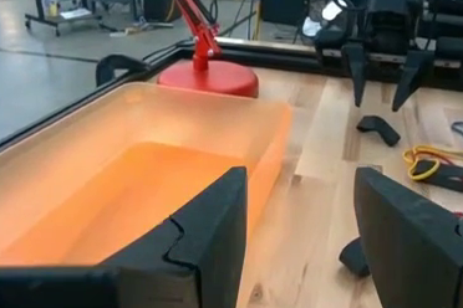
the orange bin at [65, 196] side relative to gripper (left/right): left
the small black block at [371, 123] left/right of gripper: right
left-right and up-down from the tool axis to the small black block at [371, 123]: 12 cm right; 13 cm down
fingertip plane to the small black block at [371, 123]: 37 cm
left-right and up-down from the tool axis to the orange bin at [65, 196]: 19 cm left; 13 cm down
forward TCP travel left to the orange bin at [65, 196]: 21 cm
